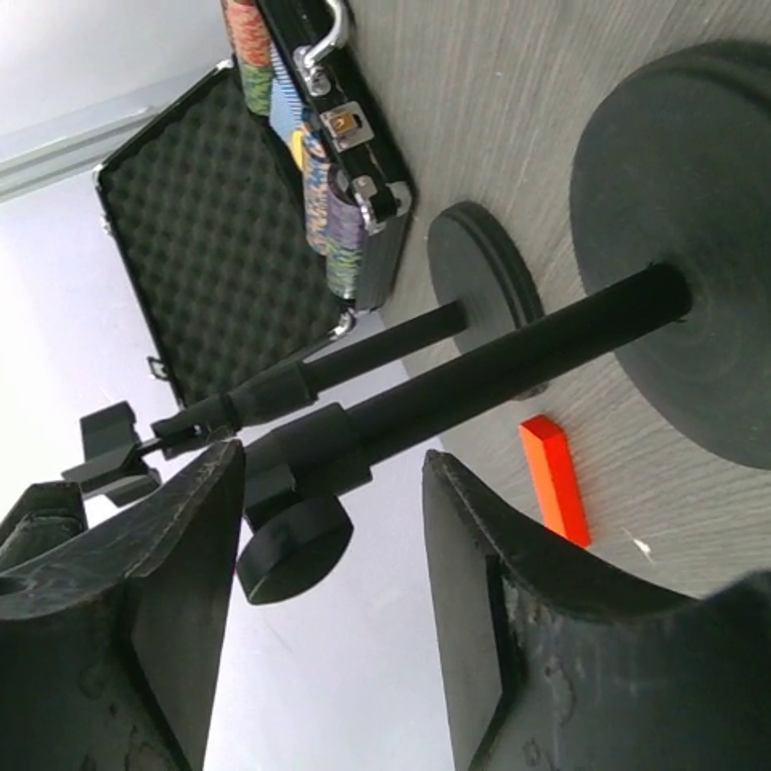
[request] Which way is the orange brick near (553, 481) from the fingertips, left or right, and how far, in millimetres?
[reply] right: 112 mm
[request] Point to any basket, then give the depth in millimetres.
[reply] not found
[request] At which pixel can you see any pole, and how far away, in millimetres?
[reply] (495, 371), 169 mm
